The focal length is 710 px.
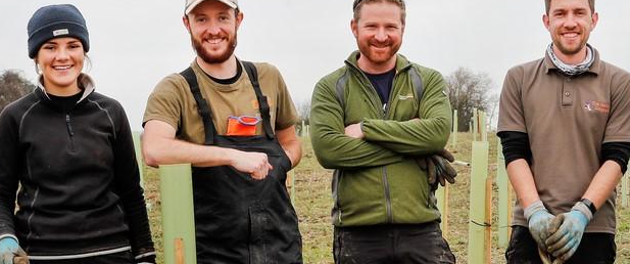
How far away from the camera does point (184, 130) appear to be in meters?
2.82

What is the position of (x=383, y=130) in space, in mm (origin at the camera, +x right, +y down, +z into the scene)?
(278, -6, 2852)

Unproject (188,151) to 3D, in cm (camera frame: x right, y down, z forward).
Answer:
(-46, 7, 268)

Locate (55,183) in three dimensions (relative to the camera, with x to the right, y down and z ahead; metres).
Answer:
(-0.95, 0.19, 2.75)

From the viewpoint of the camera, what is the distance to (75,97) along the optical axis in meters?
2.85

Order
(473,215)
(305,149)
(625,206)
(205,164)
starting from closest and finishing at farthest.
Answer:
(205,164)
(473,215)
(625,206)
(305,149)

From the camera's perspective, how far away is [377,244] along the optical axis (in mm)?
2912

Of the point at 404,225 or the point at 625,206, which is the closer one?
the point at 404,225

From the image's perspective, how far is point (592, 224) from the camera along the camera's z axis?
284 centimetres

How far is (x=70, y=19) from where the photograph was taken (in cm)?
284

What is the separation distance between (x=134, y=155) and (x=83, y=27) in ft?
1.78

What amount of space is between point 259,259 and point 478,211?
1.14 m

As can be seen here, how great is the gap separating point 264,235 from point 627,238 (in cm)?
648

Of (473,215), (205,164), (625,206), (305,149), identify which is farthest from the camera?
(305,149)

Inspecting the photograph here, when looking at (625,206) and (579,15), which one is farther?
(625,206)

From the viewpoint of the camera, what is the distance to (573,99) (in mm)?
2894

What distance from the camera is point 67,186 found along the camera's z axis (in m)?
2.75

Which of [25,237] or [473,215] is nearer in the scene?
[25,237]

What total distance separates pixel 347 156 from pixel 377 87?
354 millimetres

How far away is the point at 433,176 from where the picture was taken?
2966 mm

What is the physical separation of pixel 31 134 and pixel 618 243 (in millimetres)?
6881

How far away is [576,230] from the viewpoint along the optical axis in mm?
2689

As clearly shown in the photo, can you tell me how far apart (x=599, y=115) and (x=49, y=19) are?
2.24m
